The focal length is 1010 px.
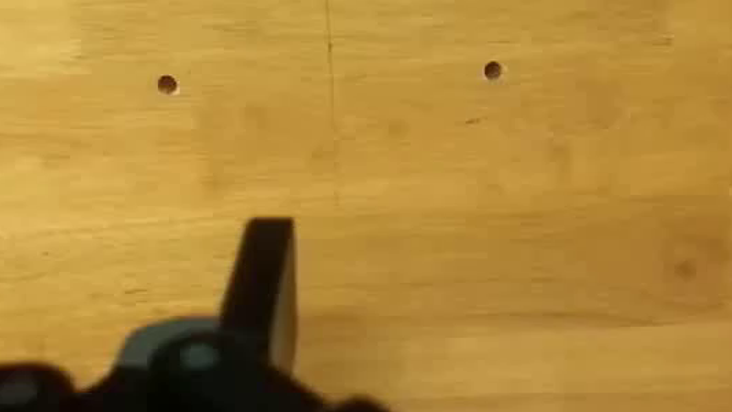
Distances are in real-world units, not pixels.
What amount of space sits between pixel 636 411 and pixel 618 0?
226 millimetres

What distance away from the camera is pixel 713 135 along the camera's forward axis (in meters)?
0.502

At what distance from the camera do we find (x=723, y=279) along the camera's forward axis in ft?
1.735

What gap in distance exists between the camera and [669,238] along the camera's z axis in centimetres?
52.1

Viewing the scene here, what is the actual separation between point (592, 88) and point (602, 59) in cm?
1.5

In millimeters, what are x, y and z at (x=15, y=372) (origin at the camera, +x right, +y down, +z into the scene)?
(-37, 17, 108)

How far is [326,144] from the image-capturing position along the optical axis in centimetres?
50.2

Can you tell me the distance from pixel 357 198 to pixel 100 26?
0.494 ft

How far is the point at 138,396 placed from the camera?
115 mm

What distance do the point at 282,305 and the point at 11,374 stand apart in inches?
1.52

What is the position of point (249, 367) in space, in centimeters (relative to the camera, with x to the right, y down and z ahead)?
(-1.3, 1.8, 11.3)

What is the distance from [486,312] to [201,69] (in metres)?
0.194

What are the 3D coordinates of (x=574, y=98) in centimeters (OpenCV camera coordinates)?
(10.4, -5.4, 49.4)

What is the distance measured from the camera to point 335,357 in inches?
21.36

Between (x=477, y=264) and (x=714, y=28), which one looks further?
(x=477, y=264)

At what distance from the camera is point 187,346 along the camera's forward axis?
0.115 metres

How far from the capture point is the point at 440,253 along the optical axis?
52.3cm

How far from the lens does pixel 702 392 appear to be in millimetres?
551

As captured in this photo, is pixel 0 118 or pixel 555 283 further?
pixel 555 283

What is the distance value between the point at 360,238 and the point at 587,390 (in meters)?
0.152

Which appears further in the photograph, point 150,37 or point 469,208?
point 469,208
